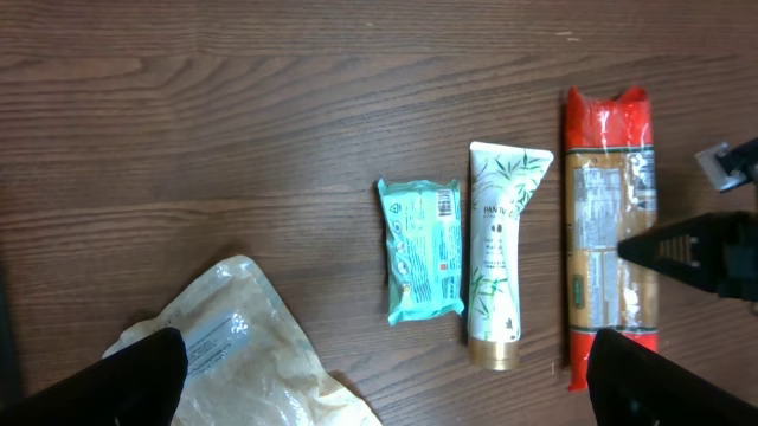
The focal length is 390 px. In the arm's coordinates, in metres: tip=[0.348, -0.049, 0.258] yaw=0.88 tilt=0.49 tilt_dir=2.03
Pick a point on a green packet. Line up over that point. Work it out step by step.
Green packet: pixel (422, 201)
Going straight down, the gripper lands at: (319, 246)
Error right in the image ≈ 0.090 m
Error up in the image ≈ 0.042 m
Image right, in the arm's axes = (cos(yaw), sin(yaw)) = (cos(0.88), sin(0.88)) = (0.637, 0.771)
Image up, in the arm's axes = (-sin(yaw), cos(yaw)) = (-0.771, 0.637)
Move = error right × image right + error up × image up = 0.090 × (0.637, 0.771) + 0.042 × (-0.771, 0.637) = (0.025, 0.096) m
Target = tip + move = (0.348, -0.049) + (0.025, 0.096) = (0.373, 0.047) m
Distance to move = √(0.025² + 0.096²) = 0.099 m
Lined up to begin with (within 0.02 m)? 0.099 ≥ 0.02, so no
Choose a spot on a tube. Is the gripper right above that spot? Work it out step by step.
Tube: pixel (509, 167)
Going straight down, the gripper lands at: (319, 246)
Error right in the image ≈ 0.174 m
Error up in the image ≈ 0.075 m
Image right, in the arm's axes = (cos(yaw), sin(yaw)) = (cos(0.88), sin(0.88)) = (0.637, 0.771)
Image up, in the arm's axes = (-sin(yaw), cos(yaw)) = (-0.771, 0.637)
Move = error right × image right + error up × image up = 0.174 × (0.637, 0.771) + 0.075 × (-0.771, 0.637) = (0.053, 0.182) m
Target = tip + move = (0.348, -0.049) + (0.053, 0.182) = (0.401, 0.133) m
Distance to move = √(0.053² + 0.182²) = 0.190 m
Lined up (within 0.02 m)? 0.190 ≥ 0.02, so no
